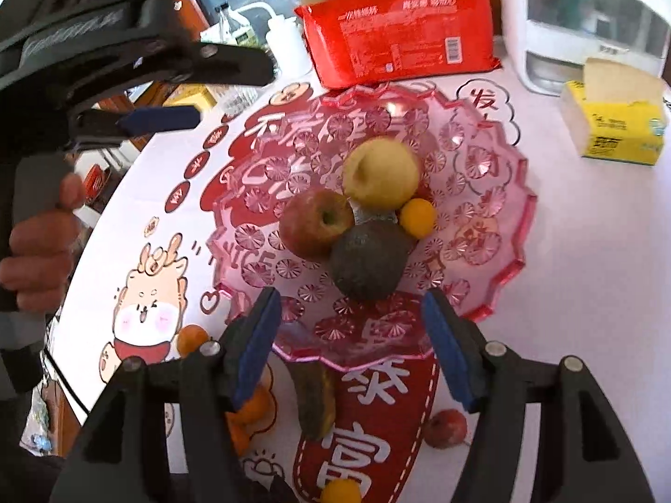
Compared with the red package, does the apple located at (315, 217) have more room between it and the photo's bottom edge?
a: no b: yes

a

Could a hand that only just wraps around the red package manage to wrap around the avocado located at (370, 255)?
a: yes b: no

a

